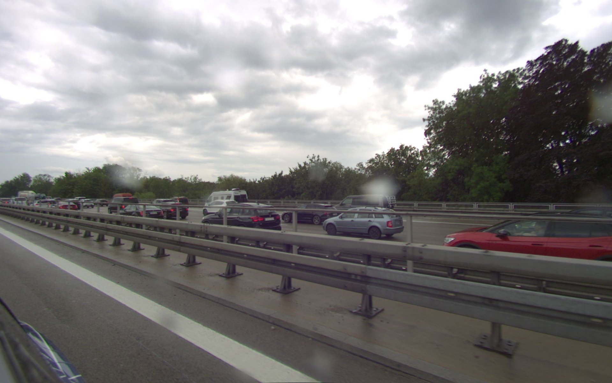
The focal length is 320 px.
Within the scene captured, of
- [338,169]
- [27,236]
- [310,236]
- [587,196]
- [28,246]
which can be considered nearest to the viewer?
[28,246]

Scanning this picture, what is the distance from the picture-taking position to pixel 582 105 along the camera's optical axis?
90.0 feet

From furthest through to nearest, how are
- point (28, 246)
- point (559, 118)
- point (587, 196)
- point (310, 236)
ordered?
point (559, 118) → point (587, 196) → point (310, 236) → point (28, 246)

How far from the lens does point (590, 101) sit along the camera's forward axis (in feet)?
89.7

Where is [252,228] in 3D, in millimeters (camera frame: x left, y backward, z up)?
(2127, -13836, -1587)

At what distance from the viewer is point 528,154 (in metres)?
30.9

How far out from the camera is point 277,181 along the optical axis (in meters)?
60.2

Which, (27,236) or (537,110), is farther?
(537,110)

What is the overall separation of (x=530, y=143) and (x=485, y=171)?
530cm

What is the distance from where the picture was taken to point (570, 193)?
26.9 metres

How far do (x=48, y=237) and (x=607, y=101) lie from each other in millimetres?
39776

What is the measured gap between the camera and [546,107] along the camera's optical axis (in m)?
29.6

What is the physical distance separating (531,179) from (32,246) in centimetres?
4315

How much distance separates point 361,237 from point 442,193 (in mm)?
43127

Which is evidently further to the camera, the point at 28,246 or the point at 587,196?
the point at 587,196

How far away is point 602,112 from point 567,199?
1000 centimetres

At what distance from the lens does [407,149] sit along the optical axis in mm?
76609

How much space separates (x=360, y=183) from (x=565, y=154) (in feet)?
145

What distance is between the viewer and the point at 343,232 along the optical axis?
16.0m

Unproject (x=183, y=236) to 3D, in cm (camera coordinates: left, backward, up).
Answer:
(466, -1257, -174)

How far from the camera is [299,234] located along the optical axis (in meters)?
16.9

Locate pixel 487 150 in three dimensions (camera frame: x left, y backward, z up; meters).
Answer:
(-22.96, -39.18, 4.80)

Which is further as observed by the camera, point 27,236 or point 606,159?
point 606,159
